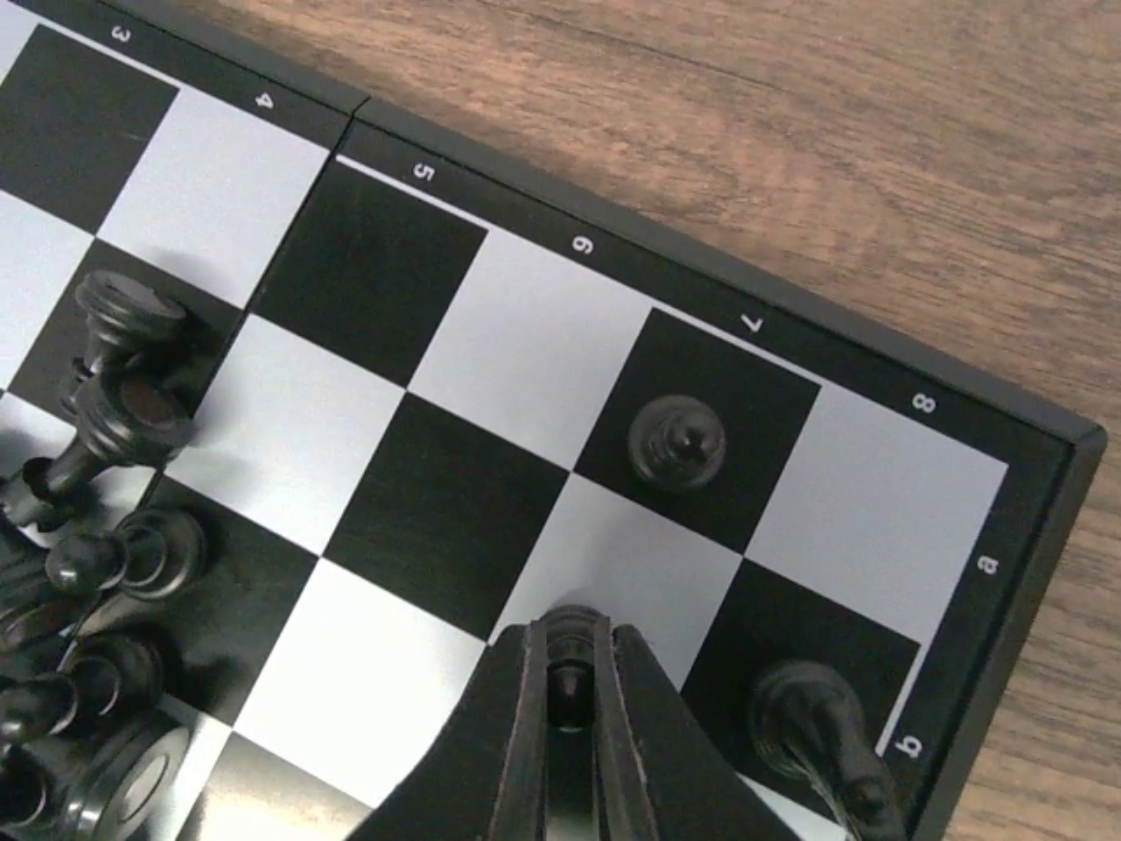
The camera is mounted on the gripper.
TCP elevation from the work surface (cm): 3.3
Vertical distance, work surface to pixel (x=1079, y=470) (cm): 1.6
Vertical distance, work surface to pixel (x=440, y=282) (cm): 1.6
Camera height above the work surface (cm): 13.2
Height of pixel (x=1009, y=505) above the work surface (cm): 1.7
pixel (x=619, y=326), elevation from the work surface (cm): 1.6
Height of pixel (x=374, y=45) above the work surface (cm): 0.0
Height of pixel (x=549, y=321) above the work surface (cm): 1.6
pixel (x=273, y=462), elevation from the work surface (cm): 1.7
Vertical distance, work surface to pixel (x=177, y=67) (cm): 1.6
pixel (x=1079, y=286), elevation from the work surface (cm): 0.0
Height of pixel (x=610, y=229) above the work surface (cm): 1.6
